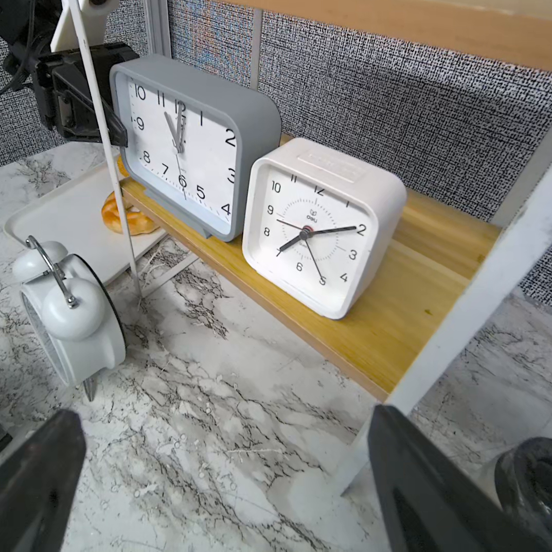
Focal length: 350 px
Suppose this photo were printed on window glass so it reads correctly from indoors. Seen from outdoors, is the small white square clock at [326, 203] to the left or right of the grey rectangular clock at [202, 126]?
Left.
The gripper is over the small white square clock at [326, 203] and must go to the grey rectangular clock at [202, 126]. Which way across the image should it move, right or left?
Left.
